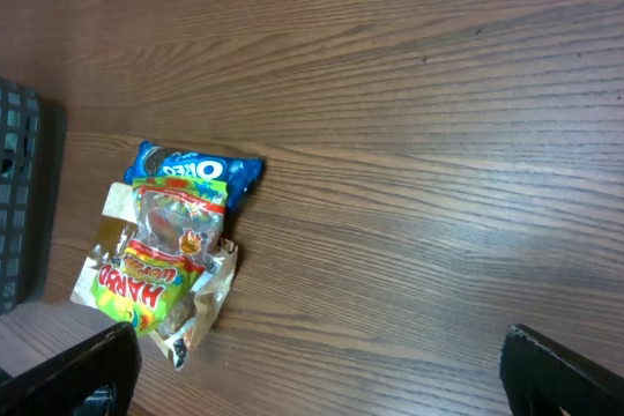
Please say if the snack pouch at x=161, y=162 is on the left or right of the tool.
The snack pouch at x=161, y=162? left.

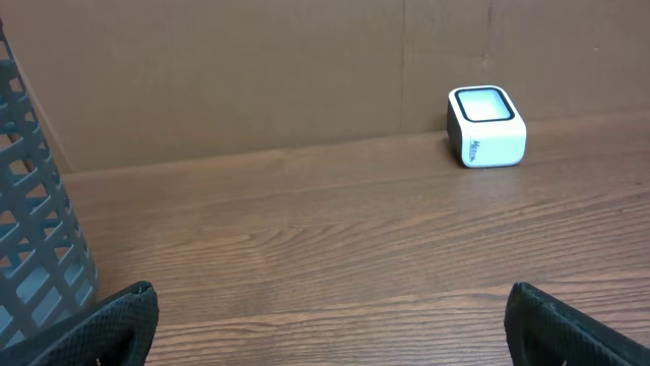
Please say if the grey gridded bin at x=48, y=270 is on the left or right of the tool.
The grey gridded bin at x=48, y=270? left.

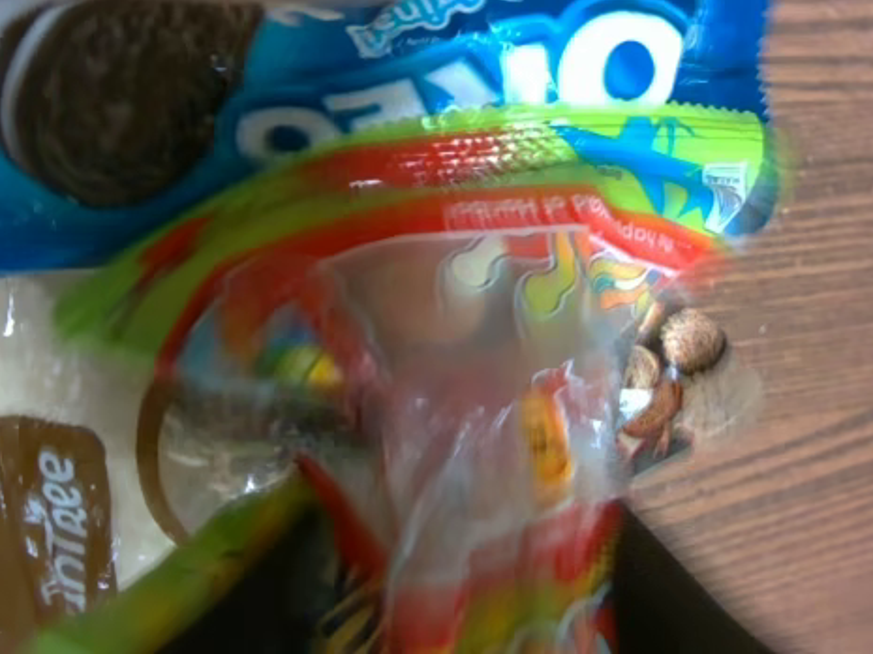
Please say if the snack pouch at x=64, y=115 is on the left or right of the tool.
The snack pouch at x=64, y=115? left.

